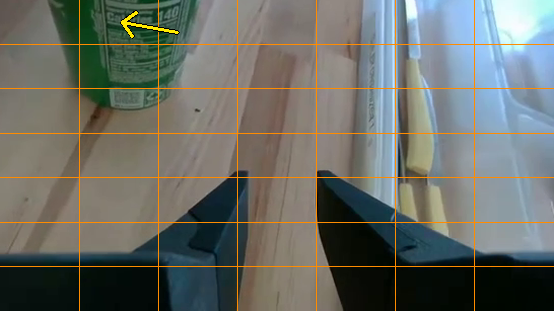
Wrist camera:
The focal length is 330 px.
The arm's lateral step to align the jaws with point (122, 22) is 0.060 m to the left.
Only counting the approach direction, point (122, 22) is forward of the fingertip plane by 0.035 m.
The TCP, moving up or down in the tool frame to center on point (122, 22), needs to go 0.050 m up.
